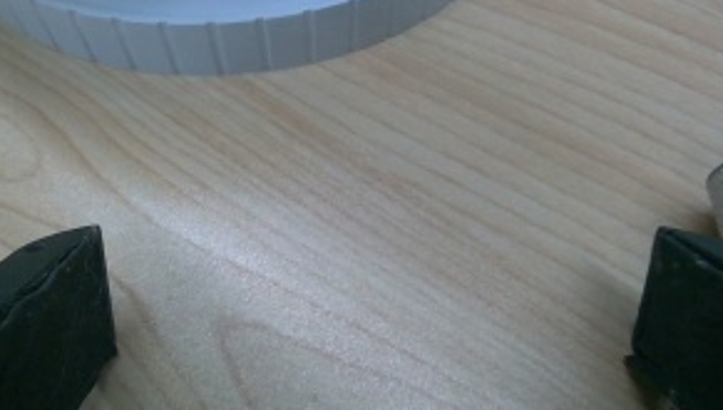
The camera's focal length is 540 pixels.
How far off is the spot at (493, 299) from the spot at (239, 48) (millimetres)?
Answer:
73 mm
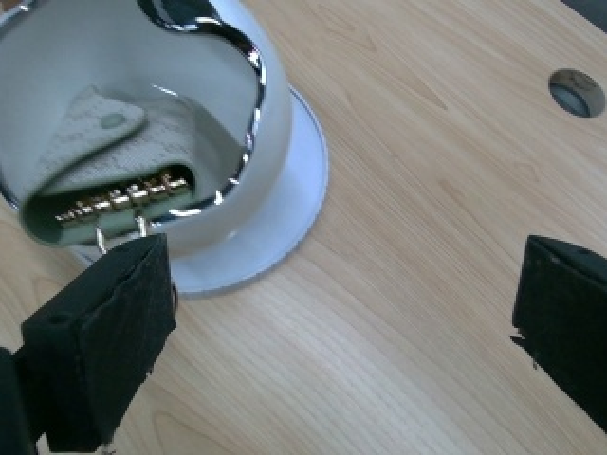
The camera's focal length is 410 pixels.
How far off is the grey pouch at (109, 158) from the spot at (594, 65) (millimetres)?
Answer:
391 mm
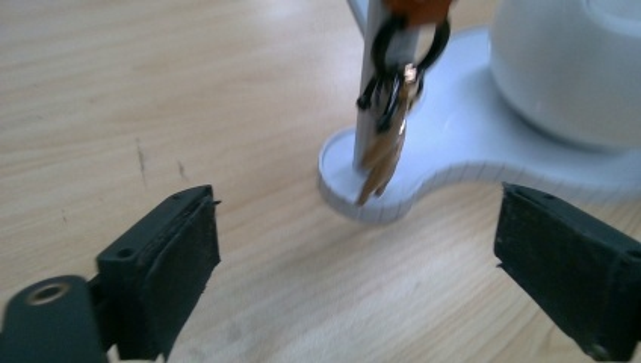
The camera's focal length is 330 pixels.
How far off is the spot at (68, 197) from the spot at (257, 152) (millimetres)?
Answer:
107 mm
